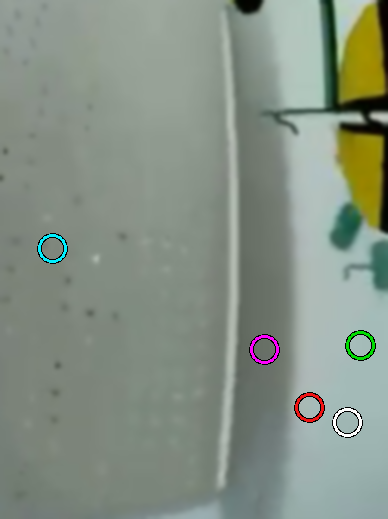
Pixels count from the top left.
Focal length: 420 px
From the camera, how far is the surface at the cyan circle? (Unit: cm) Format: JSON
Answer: {"value_cm": 35.9}
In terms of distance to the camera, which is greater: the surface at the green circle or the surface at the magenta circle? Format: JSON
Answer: {"value": "surface at the magenta circle"}
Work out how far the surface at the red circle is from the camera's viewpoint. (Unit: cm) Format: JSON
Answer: {"value_cm": 38.8}
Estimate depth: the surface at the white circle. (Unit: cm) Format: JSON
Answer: {"value_cm": 35.2}
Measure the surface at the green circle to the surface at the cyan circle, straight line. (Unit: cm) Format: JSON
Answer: {"value_cm": 28.7}
